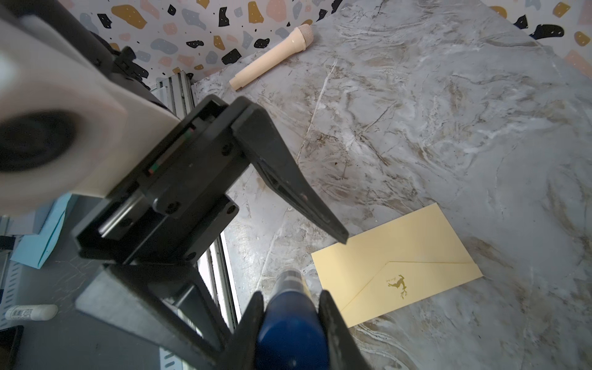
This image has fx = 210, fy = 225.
Sweeping left in the camera image, does the gripper travel toward or away from the envelope?
(A) away from
(B) toward
Answer: (A) away from
Coming at the gold leaping deer from the side nearest the gripper: is that from the right or left in the image?
(A) left
(B) right
Answer: (A) left
